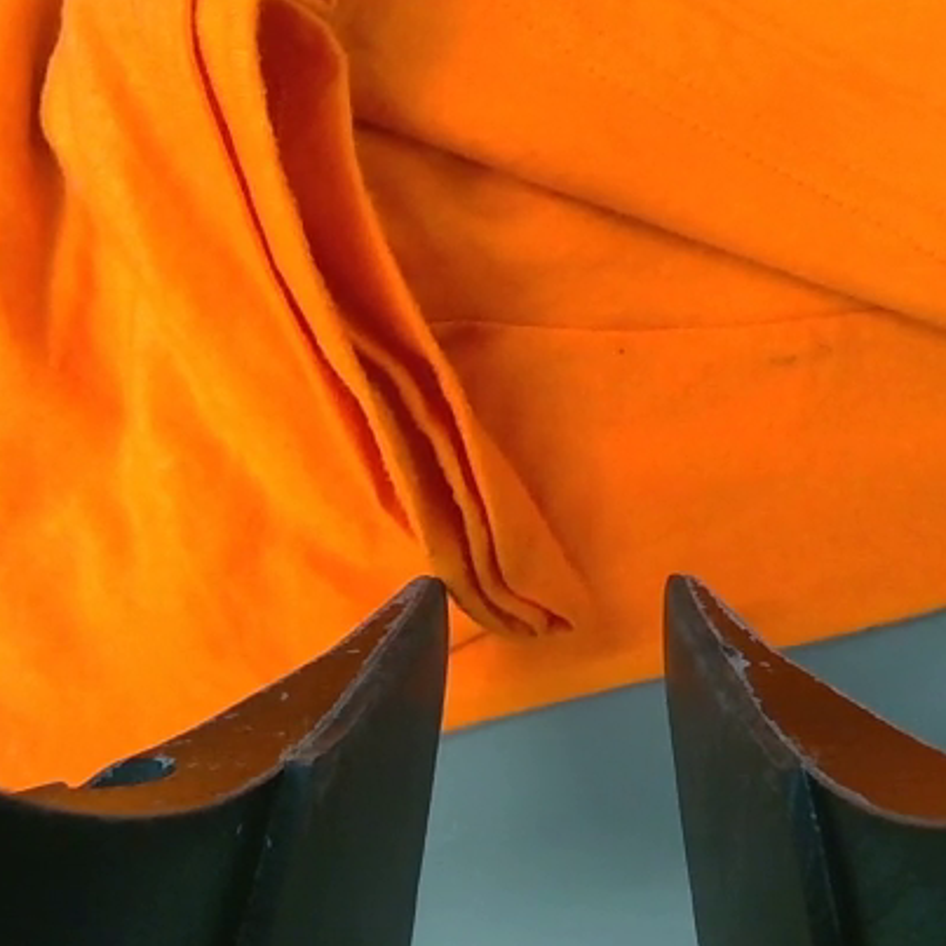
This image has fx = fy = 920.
Relative to the jaws, the side-to-side position of the orange cloth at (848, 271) is 5.1 cm to the right.
